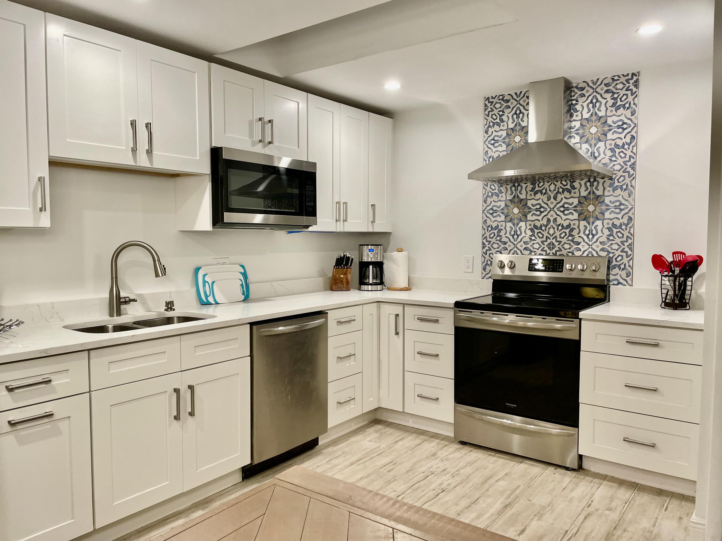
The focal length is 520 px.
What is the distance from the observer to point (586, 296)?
332 centimetres

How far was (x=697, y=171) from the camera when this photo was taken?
300 centimetres

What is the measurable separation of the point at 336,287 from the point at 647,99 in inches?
95.0

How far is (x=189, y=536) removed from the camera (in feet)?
4.01

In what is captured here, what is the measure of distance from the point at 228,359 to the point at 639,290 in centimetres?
247

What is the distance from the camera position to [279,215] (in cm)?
321

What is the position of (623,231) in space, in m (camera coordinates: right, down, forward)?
(1.64, -0.24, 3.26)

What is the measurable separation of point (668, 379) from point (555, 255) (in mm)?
1118

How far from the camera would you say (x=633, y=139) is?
3.20 m

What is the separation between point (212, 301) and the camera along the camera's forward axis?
3188mm

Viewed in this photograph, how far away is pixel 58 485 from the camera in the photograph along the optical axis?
197 centimetres

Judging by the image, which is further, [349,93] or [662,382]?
[349,93]

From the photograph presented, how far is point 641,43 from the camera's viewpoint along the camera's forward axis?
2.72 meters

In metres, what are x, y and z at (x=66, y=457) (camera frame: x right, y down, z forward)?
(-1.13, 0.71, 1.99)

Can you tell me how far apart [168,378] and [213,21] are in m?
1.68

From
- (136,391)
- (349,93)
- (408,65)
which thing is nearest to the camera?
(136,391)

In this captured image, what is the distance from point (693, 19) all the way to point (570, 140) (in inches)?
41.5

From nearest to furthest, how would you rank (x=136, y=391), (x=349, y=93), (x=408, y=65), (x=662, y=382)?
(x=136, y=391), (x=662, y=382), (x=408, y=65), (x=349, y=93)

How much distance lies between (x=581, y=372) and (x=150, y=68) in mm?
2754

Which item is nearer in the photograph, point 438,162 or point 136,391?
point 136,391

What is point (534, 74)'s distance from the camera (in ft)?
10.7

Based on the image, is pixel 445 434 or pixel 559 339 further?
pixel 445 434

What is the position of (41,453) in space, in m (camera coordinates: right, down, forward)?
(-1.18, 0.68, 1.93)
